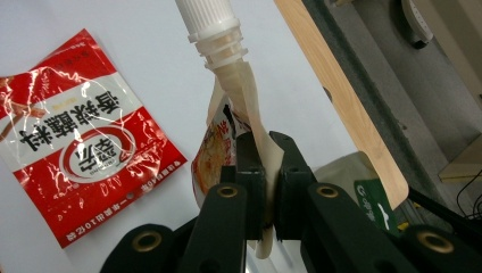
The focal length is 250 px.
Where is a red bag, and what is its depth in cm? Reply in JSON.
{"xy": [89, 151], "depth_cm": 29.4}
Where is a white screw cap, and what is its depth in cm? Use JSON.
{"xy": [209, 18], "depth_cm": 8.0}
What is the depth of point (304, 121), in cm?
41.7
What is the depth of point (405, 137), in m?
1.357
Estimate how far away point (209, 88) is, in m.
0.377
